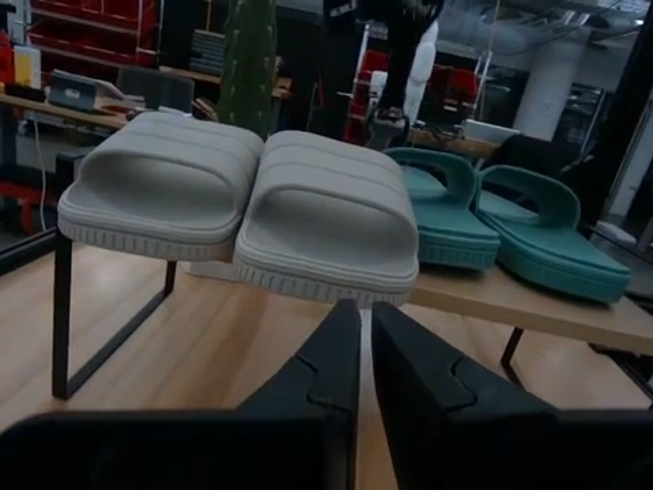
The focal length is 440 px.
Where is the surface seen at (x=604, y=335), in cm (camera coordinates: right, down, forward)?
(16.7, 5.4, 26.2)

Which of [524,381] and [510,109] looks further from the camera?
[510,109]

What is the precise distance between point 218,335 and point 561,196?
1.116ft

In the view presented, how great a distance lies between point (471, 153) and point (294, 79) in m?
3.455

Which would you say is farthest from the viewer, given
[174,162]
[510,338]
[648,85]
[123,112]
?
[123,112]

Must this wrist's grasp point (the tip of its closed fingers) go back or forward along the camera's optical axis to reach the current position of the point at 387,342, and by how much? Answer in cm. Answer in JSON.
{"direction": "back", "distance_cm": 2.3}

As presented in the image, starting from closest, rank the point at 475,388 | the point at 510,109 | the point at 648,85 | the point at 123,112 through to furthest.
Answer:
1. the point at 475,388
2. the point at 648,85
3. the point at 123,112
4. the point at 510,109

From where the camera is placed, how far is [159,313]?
458 mm

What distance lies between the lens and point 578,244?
339 mm

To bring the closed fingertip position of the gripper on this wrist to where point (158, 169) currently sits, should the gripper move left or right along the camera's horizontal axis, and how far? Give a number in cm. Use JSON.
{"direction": "left", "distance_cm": 9.6}

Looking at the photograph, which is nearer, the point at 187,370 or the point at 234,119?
the point at 187,370

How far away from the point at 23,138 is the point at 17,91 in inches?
44.00

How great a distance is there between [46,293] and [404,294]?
0.406 metres

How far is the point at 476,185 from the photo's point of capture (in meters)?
0.375

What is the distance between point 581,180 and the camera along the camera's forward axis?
71.4 cm

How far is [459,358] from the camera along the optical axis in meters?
0.073

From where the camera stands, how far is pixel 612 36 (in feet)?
14.248

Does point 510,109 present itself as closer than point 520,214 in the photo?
No

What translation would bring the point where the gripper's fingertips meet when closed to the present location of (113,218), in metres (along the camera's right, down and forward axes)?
(-0.109, -0.032, 0.094)

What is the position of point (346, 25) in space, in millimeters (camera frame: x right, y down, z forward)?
(30, -339, 681)

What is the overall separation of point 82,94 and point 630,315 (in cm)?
252.7

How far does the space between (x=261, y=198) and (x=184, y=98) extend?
3.044 meters

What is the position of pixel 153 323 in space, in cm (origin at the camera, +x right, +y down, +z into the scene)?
(-17.4, 7.8, 43.9)

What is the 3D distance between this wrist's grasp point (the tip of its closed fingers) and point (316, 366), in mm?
41

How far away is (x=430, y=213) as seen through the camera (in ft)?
1.085

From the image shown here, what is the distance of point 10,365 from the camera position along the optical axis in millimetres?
342

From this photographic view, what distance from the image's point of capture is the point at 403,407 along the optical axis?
0.078 metres
